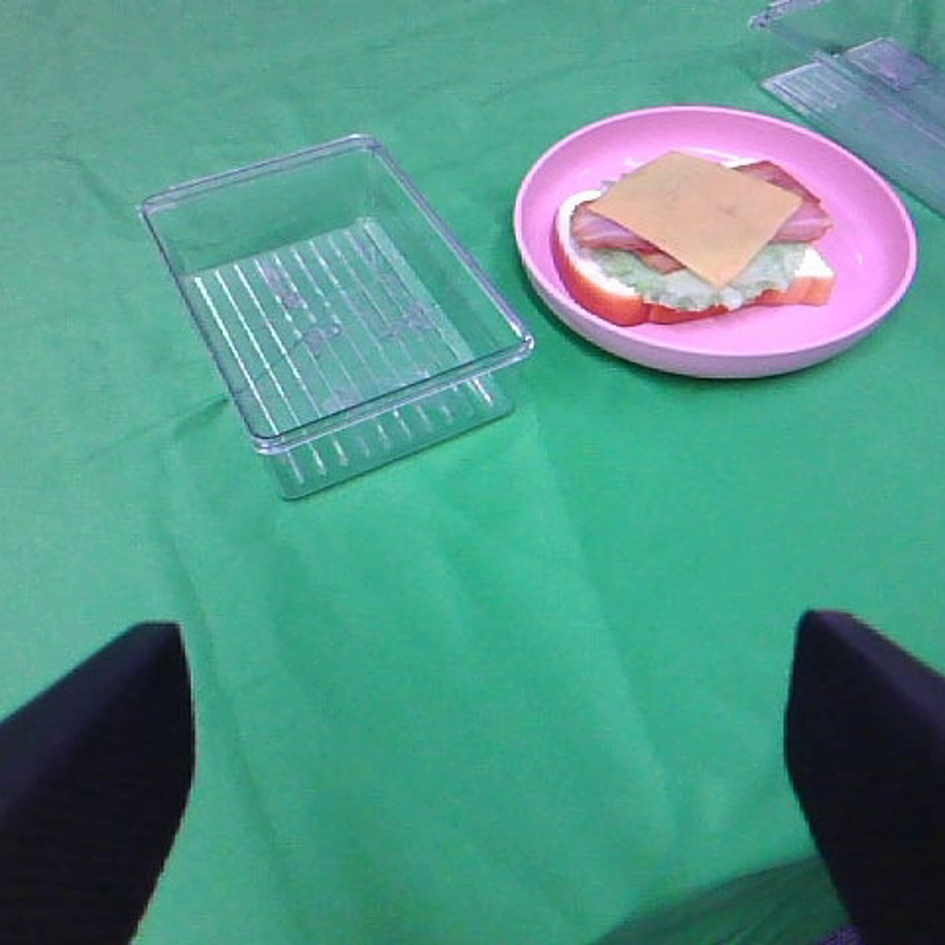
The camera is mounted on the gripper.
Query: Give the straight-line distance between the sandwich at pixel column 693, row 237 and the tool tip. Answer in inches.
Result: 16.3
